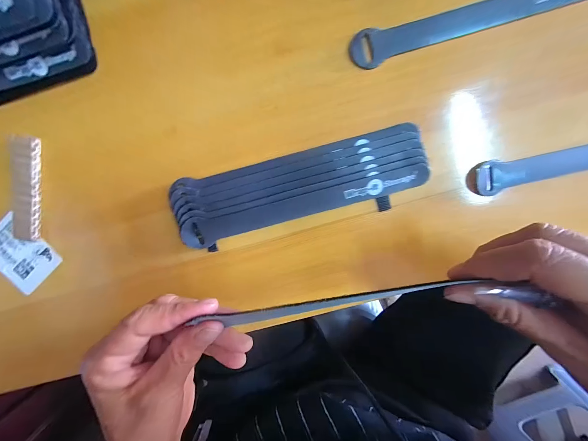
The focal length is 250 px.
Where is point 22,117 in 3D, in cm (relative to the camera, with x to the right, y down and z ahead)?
(-22.4, -8.5, 20.6)

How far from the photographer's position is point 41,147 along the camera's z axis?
8.08 inches

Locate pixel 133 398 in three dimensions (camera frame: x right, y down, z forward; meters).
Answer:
(-0.095, 0.106, 0.149)

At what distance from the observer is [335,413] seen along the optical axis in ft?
0.847

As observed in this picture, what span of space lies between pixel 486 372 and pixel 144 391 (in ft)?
1.144

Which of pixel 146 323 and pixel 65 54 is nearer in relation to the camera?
pixel 146 323

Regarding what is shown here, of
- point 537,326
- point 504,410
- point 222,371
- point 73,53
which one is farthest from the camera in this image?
point 504,410

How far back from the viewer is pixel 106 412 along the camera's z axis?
14.8 centimetres

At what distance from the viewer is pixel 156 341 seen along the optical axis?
167 mm

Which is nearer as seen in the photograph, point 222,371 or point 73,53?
point 73,53

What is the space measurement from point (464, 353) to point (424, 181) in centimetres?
24.7

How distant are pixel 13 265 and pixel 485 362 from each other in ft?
1.607

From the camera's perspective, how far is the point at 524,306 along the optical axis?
0.422 ft

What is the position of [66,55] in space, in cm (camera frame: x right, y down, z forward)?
(-16.8, -12.2, 18.5)

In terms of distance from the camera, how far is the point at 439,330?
13.14 inches

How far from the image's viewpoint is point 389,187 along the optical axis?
19.9 centimetres

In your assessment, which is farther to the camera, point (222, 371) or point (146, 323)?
point (222, 371)

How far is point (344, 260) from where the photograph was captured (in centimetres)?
21.0

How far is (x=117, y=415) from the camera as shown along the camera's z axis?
149mm

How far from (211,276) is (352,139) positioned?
0.532 feet

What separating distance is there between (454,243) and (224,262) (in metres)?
0.194

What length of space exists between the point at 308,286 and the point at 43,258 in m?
0.232

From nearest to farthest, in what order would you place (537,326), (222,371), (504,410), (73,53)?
(537,326) → (73,53) → (222,371) → (504,410)
